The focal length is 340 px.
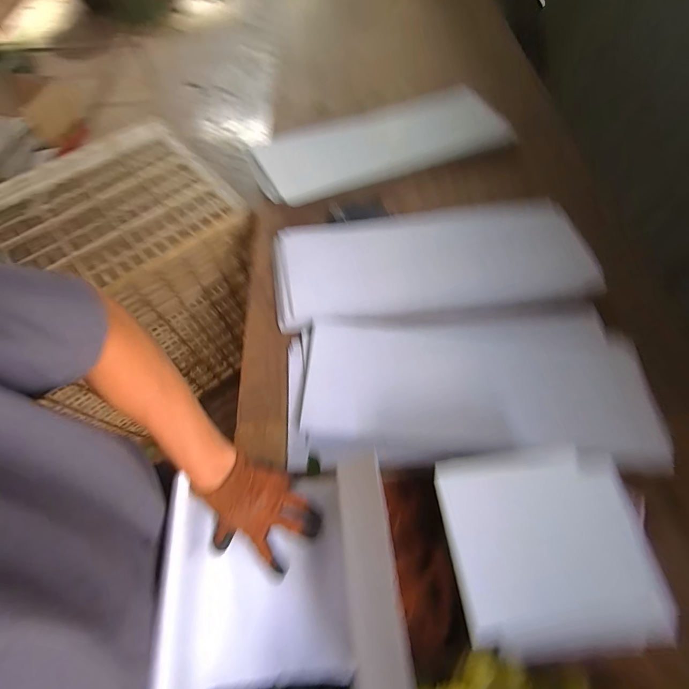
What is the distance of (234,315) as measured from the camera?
1.216 m

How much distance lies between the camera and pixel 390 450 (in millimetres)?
563

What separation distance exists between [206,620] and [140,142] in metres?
1.209

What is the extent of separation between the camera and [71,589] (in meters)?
0.221

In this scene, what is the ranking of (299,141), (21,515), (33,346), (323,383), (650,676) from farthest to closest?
(299,141)
(323,383)
(650,676)
(33,346)
(21,515)

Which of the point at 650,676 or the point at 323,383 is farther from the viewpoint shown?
the point at 323,383

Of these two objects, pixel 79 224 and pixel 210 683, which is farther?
pixel 79 224

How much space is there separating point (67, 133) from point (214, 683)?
222.3cm

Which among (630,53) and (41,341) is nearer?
(41,341)

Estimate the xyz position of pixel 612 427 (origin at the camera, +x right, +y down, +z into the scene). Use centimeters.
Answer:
(46.8, 14.5, 60.1)

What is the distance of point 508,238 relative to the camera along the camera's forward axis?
2.385ft

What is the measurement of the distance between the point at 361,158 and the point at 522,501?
868mm

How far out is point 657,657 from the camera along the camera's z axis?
379 millimetres

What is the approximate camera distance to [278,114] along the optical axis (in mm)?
1095

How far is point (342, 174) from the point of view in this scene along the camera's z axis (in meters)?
0.923

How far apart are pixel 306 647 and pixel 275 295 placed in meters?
0.548

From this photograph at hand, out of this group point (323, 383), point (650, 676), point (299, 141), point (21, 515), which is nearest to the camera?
point (21, 515)

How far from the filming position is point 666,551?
0.471 m

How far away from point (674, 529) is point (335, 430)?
0.506 meters

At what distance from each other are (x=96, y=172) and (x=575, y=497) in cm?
135.1

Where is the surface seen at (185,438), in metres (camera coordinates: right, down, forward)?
(-0.174, 0.102, 0.375)

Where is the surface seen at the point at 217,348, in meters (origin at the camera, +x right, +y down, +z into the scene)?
(-0.465, 0.015, 1.260)

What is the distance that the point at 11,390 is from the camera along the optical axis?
0.225 metres
